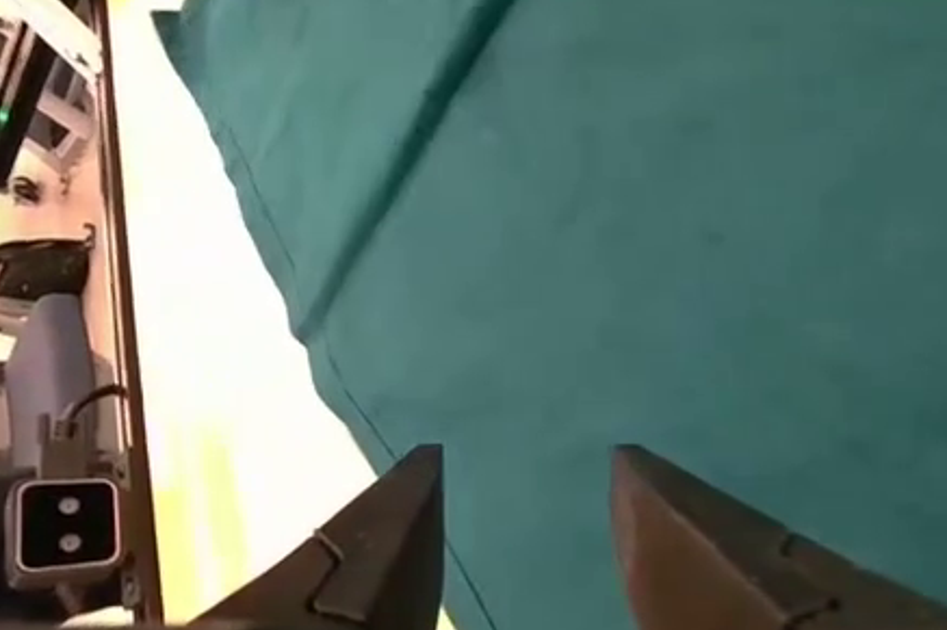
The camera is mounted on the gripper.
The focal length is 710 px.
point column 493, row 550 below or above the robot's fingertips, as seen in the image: below
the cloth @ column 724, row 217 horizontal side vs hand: right
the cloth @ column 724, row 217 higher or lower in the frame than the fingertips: higher
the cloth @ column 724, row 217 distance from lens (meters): 0.14
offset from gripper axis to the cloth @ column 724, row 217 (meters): right by 0.04 / up by 0.03
